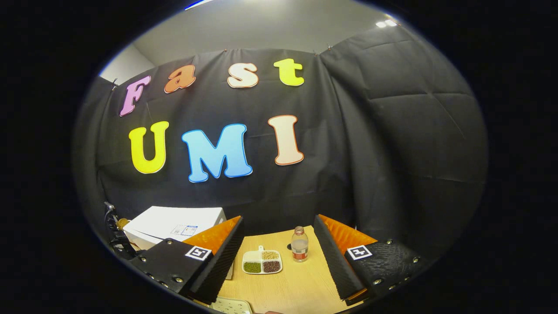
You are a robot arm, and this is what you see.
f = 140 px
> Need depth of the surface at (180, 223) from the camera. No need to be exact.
Maybe 0.33 m.
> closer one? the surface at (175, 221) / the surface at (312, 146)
The surface at (175, 221) is closest.
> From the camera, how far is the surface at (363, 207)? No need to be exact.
Maybe 0.49 m.
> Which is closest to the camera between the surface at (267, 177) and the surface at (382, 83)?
The surface at (382, 83) is closer to the camera.
